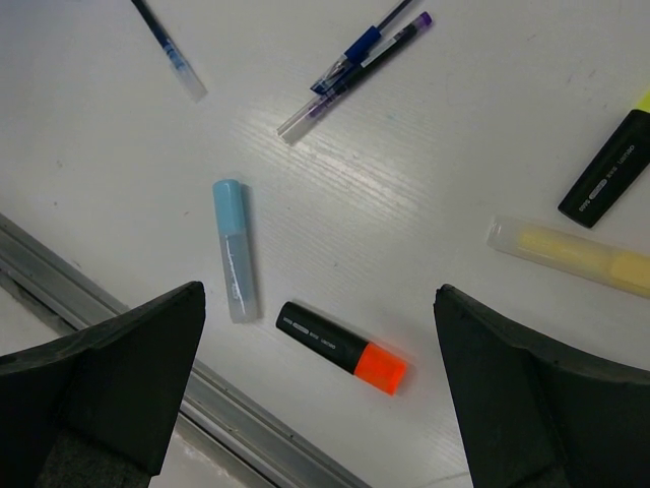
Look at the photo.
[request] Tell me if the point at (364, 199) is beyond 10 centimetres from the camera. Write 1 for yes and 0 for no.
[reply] 1
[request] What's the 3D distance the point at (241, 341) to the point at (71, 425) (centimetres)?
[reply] About 26.9 centimetres.
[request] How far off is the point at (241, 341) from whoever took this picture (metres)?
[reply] About 0.338 metres from the camera.
